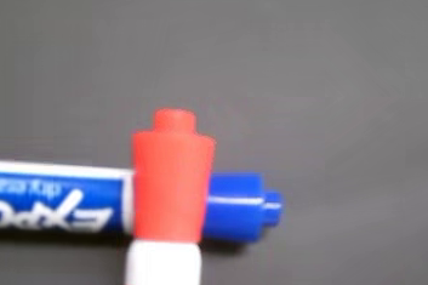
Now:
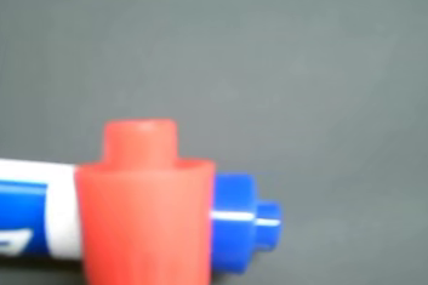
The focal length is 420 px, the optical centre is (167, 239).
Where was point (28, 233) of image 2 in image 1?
[109, 211]
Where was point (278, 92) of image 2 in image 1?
[280, 119]
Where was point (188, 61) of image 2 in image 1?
[216, 98]
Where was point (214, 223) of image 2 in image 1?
[235, 204]
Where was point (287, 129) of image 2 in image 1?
[288, 144]
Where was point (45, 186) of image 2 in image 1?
[121, 180]
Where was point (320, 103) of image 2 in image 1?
[311, 126]
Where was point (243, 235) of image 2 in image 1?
[254, 214]
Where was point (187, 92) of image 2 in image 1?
[215, 120]
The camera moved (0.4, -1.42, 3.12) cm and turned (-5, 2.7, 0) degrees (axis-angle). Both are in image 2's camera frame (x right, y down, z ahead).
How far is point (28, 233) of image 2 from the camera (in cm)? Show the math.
Same point in image 1: (109, 211)
Lens distortion: small
With the camera's turn undone = (109, 211) rotated by (5, -2.7, 0) degrees = (88, 174)
Disparity in x = 88 - 28 = 60 px
Pixels from centre = 88 - 167 = -79 px
Depth = (focal length * move right - pixels from centre * move ahead) / disparity = (420 * 0.4 - (-79) * 3.12) / 60 = (168 - (-246.48)) / 60 = 414.48 / 60 = 6.9 cm
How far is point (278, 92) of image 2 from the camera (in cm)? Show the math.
Same point in image 1: (280, 119)
Lens distortion: small
With the camera's turn undone = (280, 119) rotated by (5, -2.7, 0) degrees = (262, 80)
Disparity in x = 262 - 278 = -16 px
Pixels from centre = 262 - 167 = 95 px
Depth = (focal length * move right - pixels from centre * move ahead) / disparity = (420 * 0.4 - 95 * 3.12) / (-16) = (168 - 296.4) / (-16) = -128.4 / (-16) = 8.0 cm
